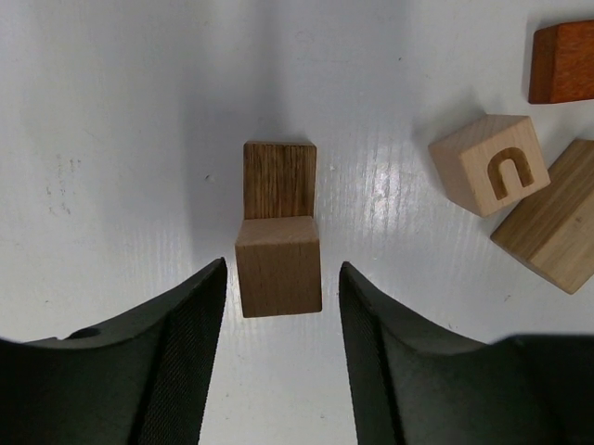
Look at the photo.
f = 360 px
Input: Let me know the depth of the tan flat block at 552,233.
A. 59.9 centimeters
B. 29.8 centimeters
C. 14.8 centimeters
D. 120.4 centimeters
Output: C
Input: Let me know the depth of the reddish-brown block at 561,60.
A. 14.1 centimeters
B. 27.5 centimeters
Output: A
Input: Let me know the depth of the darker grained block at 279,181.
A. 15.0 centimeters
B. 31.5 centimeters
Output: A
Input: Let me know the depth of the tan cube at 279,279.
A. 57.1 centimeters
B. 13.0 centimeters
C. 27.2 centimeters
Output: B
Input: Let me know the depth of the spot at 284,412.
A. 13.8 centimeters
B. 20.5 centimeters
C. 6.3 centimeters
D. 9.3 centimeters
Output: B
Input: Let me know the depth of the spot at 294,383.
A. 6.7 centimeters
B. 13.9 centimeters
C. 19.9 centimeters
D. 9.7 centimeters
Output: C
